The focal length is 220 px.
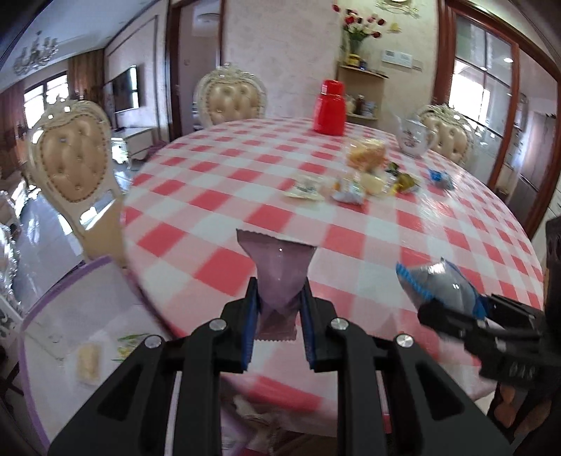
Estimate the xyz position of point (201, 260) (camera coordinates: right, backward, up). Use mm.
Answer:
(-93, -245, -35)

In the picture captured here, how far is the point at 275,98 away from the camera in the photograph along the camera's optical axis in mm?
1474

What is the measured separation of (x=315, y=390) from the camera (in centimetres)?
14.0

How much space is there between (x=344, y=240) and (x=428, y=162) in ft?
2.35

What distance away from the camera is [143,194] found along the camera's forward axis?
36.3 cm

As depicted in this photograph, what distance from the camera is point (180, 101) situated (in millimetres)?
2175

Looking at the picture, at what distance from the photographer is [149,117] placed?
2411 mm

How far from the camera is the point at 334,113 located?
2.456 feet

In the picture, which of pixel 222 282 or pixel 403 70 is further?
pixel 403 70

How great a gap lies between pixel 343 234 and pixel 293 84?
151.3cm

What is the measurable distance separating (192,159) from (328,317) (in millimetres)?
539

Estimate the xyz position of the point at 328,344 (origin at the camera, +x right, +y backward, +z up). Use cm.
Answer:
(1.8, -7.2, -4.3)

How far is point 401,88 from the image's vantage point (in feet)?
4.00

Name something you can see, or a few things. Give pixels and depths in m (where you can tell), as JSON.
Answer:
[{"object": "loose snacks", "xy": [354, 182], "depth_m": 0.371}, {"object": "table", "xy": [217, 196], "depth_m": 0.362}, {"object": "pale snack", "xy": [88, 361]}, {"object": "purple-rimmed tray", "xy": [63, 305]}, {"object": "purple wrapper", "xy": [279, 270], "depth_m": 0.103}, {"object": "teapot", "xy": [414, 137], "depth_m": 0.668}]

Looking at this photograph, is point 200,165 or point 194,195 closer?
point 194,195

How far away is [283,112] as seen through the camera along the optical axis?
1.51 metres

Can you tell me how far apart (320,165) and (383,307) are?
1.287ft

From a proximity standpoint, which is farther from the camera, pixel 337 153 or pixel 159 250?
pixel 337 153
